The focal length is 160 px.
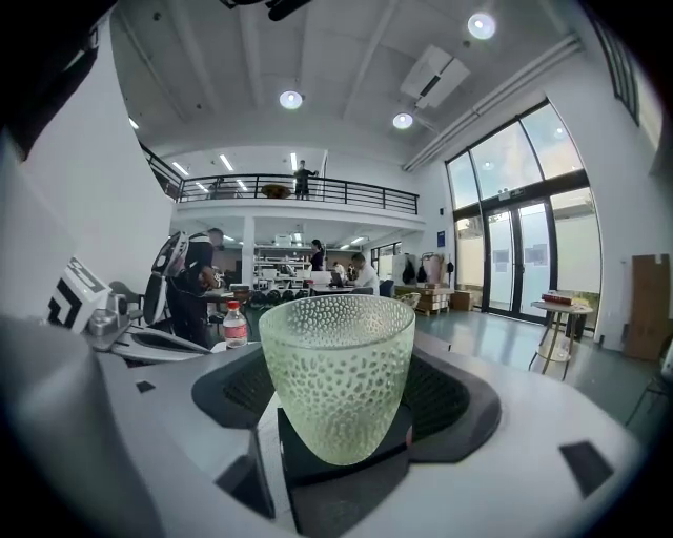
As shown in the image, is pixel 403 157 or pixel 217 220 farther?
pixel 403 157

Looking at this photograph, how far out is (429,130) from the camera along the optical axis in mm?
3520

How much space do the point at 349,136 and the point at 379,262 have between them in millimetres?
4532

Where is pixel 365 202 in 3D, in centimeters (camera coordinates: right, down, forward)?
(82.9, -192.9, 445.4)

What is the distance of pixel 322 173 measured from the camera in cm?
433.6

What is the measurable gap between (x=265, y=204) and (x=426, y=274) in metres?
4.666

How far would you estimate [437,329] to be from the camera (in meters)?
2.288

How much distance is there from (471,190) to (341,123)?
13.385ft

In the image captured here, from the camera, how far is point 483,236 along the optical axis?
2.933 metres

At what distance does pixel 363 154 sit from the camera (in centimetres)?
434.5

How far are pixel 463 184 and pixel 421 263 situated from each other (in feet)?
8.378

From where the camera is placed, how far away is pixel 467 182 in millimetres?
3212

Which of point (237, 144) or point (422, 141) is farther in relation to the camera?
point (422, 141)

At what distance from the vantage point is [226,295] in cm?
165.0

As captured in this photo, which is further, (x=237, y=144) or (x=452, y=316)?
(x=237, y=144)

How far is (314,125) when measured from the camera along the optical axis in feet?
11.958

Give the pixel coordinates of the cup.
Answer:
(337, 370)

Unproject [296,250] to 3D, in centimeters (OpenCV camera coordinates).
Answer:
(-111.6, -46.0, 420.6)
